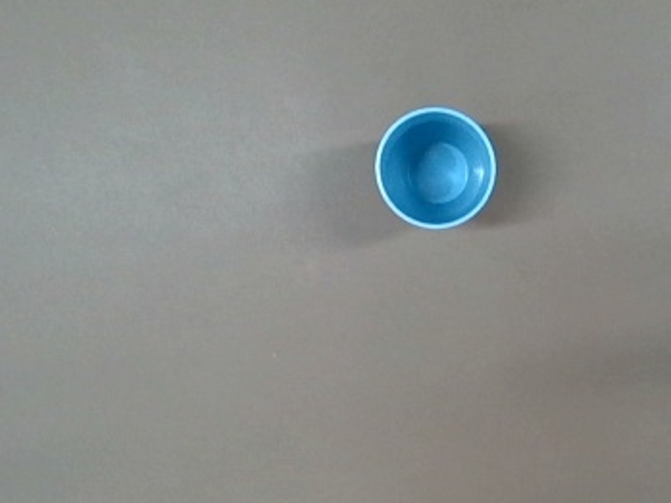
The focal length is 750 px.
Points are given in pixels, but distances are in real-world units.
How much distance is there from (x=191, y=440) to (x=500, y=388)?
0.26 metres

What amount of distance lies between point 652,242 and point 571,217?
0.07 meters

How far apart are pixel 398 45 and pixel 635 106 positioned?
0.19 m

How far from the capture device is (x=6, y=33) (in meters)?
0.63

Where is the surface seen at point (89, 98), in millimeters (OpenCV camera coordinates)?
(-187, -116, 628)

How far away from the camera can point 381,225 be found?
1.973 ft

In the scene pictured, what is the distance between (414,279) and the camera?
601 mm

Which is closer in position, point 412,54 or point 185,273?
point 412,54

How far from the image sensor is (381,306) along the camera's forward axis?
23.86 inches

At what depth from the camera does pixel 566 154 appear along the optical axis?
0.58 meters

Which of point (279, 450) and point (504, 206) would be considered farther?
point (279, 450)

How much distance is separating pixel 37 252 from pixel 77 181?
6.8cm

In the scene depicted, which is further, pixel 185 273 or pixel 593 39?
pixel 185 273

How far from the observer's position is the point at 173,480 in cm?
64.2

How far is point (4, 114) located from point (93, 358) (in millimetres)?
202

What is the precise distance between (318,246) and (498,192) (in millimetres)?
150

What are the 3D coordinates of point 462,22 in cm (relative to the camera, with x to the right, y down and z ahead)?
(9.8, -17.5, 58.1)

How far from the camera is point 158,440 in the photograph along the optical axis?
25.25 inches

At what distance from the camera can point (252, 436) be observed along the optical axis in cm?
62.9

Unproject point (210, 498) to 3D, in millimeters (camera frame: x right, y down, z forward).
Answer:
(-106, 211, 639)

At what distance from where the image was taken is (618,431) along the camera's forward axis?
0.58 m
